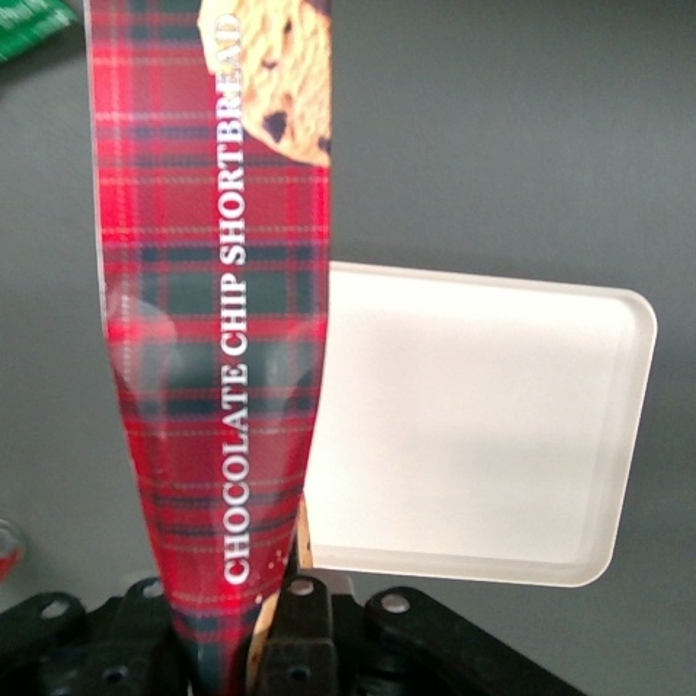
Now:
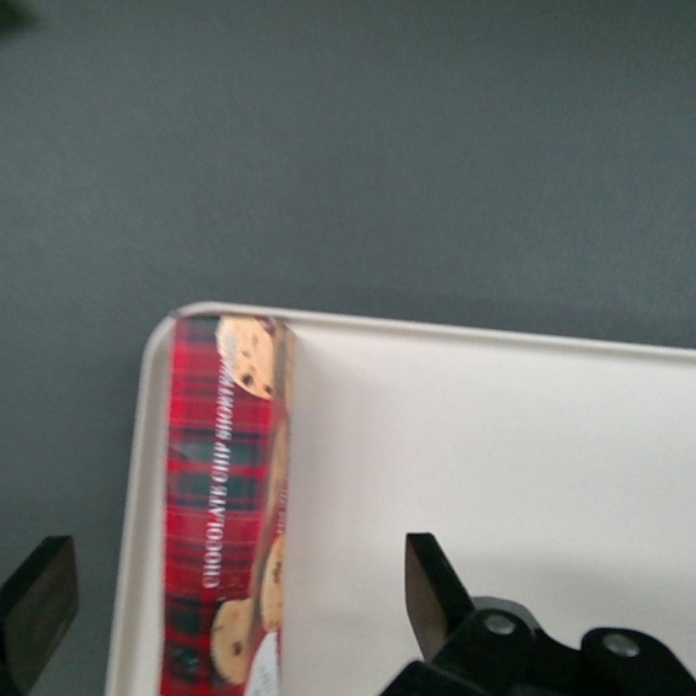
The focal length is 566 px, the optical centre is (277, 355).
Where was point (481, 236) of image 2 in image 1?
[414, 221]
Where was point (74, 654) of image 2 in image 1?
hidden
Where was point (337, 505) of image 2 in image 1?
[326, 382]
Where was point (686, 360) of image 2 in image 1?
[529, 295]
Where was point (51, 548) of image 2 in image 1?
on the gripper
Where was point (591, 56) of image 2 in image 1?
[487, 103]
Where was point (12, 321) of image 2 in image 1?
hidden
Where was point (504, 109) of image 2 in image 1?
[432, 139]
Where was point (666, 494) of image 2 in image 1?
[511, 372]
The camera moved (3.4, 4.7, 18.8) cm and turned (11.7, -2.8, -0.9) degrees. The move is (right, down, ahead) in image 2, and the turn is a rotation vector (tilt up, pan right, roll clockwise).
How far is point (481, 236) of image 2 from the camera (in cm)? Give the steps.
Match in image 1: (414, 221)
Lens distortion: small
With the camera's turn undone = (414, 221) rotated by (-11.7, 2.8, 0.9) degrees = (441, 340)
Parallax in y = 340 − 236 = 104 px
Pixels from centre = 340 − 355 = -15 px
Depth = (focal length × move down − pixels from centre × move ahead) / parallax = (566 × 4.7 − (-15) × 18.8) / 104 = (2660.2 − (-282)) / 104 = 2942.2 / 104 = 28.3 cm
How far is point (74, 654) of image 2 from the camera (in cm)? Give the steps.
Match in image 1: hidden, so can't triangulate
Estimated depth ≈ 28.1 cm
